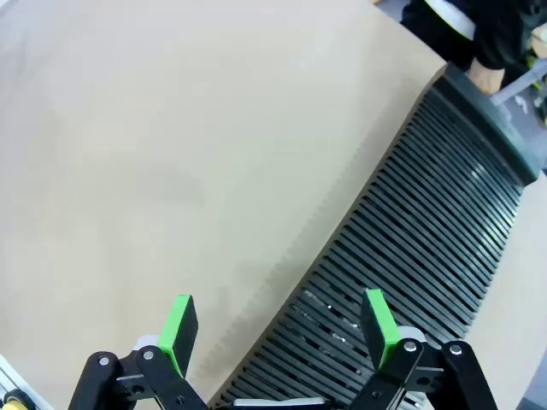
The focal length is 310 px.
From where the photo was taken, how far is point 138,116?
260 millimetres

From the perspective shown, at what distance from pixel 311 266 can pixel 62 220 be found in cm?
22.6

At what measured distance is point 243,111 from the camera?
10.83 inches

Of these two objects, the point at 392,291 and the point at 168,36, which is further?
the point at 168,36

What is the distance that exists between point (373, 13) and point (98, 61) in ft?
1.090

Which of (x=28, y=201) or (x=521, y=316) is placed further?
(x=521, y=316)

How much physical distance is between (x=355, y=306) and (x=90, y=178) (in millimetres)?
257

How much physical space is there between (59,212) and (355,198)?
27.2 cm

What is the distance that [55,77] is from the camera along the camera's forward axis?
0.252 m

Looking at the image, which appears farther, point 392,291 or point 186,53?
point 186,53

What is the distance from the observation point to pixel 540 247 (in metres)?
0.304

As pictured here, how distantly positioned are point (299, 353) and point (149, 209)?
0.562 ft

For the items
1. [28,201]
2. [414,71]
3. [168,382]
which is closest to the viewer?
[168,382]

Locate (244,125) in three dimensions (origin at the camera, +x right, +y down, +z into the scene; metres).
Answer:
(-0.027, -0.078, 0.273)

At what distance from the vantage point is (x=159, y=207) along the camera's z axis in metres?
0.251

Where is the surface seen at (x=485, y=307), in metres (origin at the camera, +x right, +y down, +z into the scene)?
(0.235, 0.108, 0.275)

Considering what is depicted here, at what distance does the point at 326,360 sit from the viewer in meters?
0.231

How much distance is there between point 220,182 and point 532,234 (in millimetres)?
395

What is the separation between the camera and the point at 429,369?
0.084m

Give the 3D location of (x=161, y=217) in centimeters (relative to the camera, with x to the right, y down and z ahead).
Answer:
(-9.5, 0.5, 25.0)

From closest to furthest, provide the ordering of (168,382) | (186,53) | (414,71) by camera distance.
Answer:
1. (168,382)
2. (186,53)
3. (414,71)

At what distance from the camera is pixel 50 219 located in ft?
0.764

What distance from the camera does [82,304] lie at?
0.744 feet
